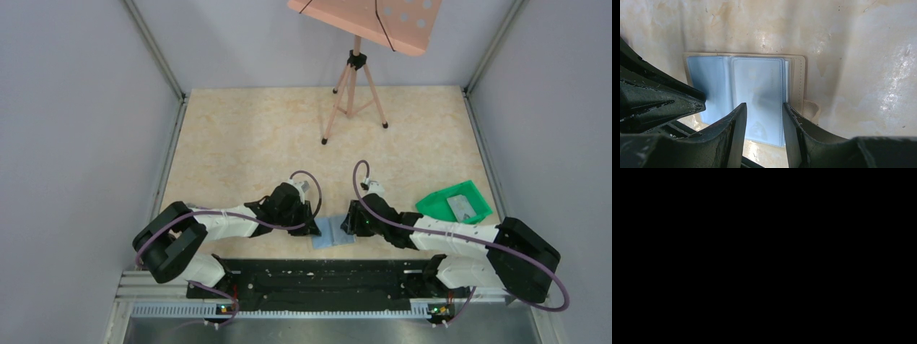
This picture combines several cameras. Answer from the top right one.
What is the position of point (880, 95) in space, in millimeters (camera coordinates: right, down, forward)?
(87, 8, 116)

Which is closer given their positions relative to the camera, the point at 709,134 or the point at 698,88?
the point at 709,134

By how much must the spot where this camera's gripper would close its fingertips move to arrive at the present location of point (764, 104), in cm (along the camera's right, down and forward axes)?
(0.0, 0.0, 1.3)

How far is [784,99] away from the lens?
152 mm

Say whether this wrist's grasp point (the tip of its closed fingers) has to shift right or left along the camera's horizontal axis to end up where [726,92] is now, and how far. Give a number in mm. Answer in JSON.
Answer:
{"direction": "left", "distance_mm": 46}

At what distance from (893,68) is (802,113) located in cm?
8.1

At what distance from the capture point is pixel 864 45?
0.374 ft

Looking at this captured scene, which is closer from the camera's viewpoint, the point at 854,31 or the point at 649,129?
the point at 854,31

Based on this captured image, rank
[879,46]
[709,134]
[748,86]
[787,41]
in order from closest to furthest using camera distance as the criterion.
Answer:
[709,134], [879,46], [787,41], [748,86]

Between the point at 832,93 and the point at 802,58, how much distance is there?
0.041 m

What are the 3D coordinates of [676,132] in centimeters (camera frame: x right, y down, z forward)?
(-16.9, 8.6, 27.5)

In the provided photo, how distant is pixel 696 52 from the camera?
19.7cm

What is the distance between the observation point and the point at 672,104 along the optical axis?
0.164 meters

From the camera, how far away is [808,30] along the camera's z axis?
0.130 metres

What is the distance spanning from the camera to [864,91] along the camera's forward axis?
12.1 cm

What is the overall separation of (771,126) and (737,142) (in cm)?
7.3

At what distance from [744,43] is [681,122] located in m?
0.196

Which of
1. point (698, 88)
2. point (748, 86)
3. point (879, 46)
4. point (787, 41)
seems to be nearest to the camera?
point (879, 46)

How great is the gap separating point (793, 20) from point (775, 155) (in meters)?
0.147

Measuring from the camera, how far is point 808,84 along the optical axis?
0.461ft

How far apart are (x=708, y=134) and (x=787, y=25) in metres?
0.111

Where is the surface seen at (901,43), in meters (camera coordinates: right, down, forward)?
(0.092, -0.029, 0.104)

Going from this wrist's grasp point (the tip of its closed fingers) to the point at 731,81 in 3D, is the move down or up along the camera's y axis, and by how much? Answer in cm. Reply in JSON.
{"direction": "up", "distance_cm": 2.5}

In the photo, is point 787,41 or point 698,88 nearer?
point 787,41

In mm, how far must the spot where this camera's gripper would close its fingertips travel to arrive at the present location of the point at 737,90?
42

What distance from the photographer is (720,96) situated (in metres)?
0.187

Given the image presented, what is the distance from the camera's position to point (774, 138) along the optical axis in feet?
0.553
